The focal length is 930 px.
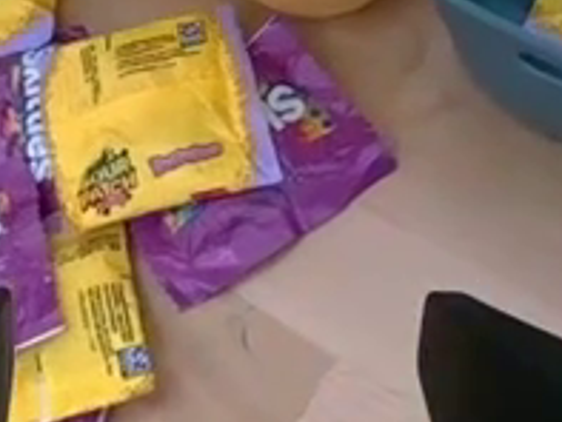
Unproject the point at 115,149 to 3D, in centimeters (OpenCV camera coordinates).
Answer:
(-5.7, -2.1, 31.4)

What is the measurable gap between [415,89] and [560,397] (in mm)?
245

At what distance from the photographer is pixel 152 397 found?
11.94 inches

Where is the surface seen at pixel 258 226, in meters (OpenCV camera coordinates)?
(-0.009, 0.005, 0.309)

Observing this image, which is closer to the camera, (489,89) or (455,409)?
(455,409)

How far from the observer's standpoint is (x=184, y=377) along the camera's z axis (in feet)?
1.00

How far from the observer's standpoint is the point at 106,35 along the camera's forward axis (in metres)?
0.34

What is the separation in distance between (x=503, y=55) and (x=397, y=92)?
0.222 feet

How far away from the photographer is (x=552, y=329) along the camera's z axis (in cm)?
28.8

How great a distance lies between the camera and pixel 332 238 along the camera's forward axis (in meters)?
0.31

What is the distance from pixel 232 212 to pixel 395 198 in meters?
0.05

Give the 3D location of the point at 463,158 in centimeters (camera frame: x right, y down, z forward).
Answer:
(5.7, -1.7, 31.1)

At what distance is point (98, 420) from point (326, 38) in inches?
6.05

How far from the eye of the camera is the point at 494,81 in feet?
0.94

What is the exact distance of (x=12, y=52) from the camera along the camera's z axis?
35.0cm

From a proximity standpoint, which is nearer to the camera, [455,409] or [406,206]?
[455,409]

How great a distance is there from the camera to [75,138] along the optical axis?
0.32 meters

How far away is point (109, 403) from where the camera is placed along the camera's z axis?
0.29 metres

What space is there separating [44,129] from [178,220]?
63 mm

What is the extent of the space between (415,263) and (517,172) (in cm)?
4.3
